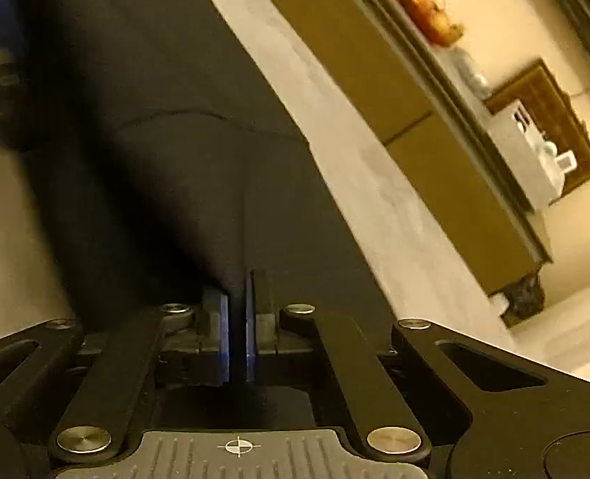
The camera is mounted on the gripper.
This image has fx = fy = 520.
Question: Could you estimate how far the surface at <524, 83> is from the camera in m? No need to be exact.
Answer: 1.5m, roughly.

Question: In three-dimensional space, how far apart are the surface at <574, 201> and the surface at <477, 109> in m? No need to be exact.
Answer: Just about 0.6m.

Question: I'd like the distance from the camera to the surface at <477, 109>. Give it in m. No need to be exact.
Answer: Estimated at 1.3m.

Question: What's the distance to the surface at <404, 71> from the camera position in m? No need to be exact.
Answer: I'd estimate 1.2m.

